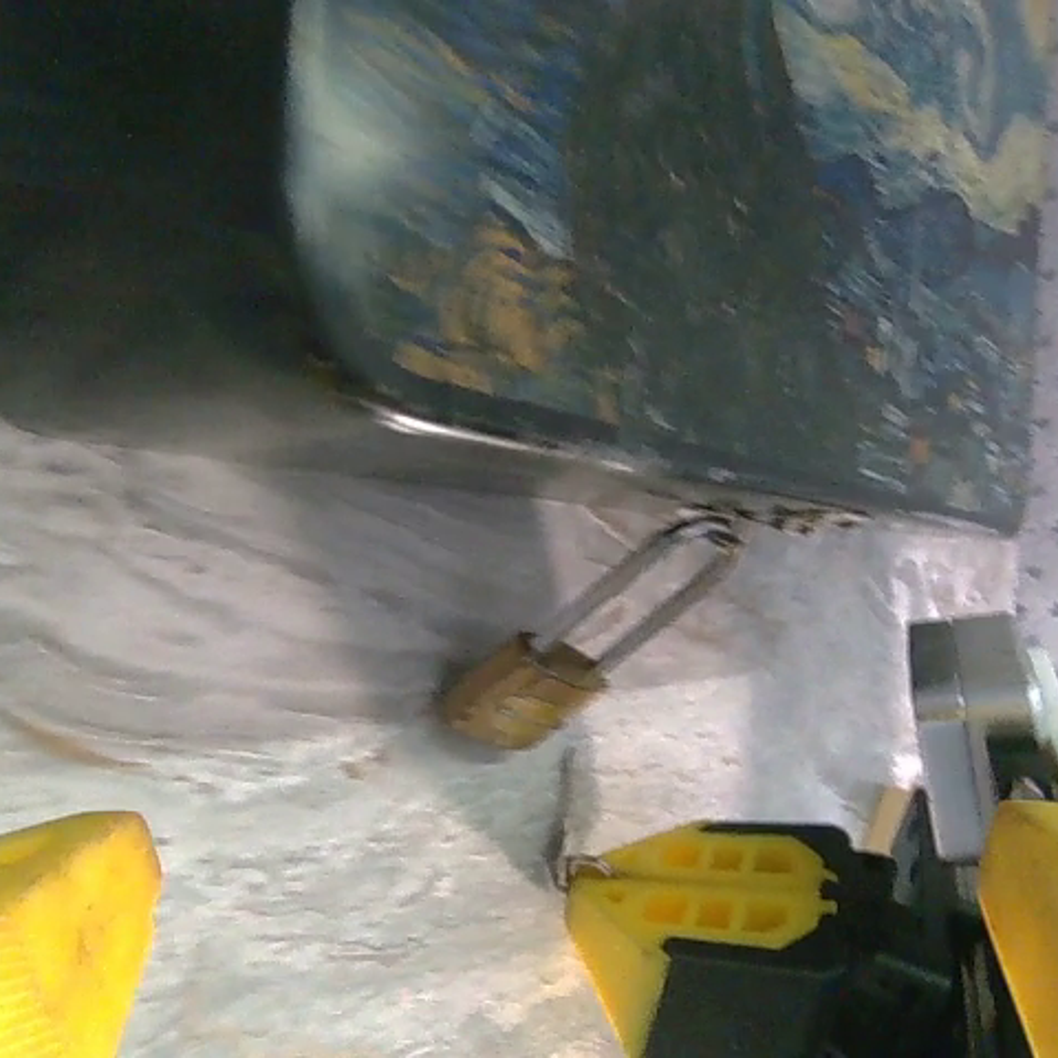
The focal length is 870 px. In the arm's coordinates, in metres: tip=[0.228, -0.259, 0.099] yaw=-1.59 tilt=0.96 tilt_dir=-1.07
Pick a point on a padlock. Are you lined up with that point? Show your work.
Padlock: at (536, 682)
Spot straight below the gripper: (173, 729)
Error right in the picture ≈ 0.066 m
Error up in the picture ≈ 0.001 m
Picture right, in the arm's axes = (cos(yaw), sin(yaw)) = (cos(-1.59), sin(-1.59)) = (-0.019, -1.000)
Picture up, in the arm's axes = (-sin(yaw), cos(yaw)) = (1.000, -0.019)
Move = error right × picture right + error up × picture up = 0.066 × (-0.019, -1.000) + 0.001 × (1.000, -0.019) = (0.000, -0.066) m
New position = tip + move = (0.228, -0.259) + (0.000, -0.066) = (0.228, -0.325) m
Distance to move = √(0.000² + (-0.066)²) = 0.066 m
Lined up (within 0.02 m)? 0.066 ≥ 0.02, so no
